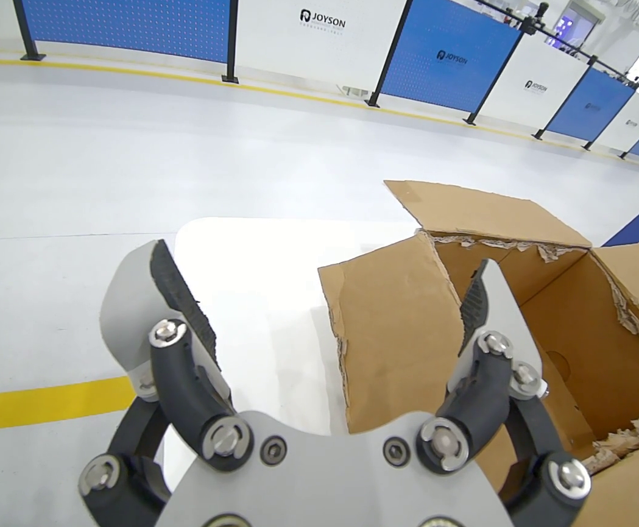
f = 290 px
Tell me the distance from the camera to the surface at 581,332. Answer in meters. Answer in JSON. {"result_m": 0.39}
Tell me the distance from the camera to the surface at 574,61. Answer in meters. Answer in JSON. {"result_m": 3.35}
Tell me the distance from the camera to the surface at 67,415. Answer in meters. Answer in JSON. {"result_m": 0.78}
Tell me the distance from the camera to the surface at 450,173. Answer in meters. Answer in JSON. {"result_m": 2.40}
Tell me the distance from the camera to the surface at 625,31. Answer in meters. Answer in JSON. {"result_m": 4.42}
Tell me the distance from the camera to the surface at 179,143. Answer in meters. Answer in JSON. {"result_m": 1.68}
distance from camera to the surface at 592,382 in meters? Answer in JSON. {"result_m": 0.37}
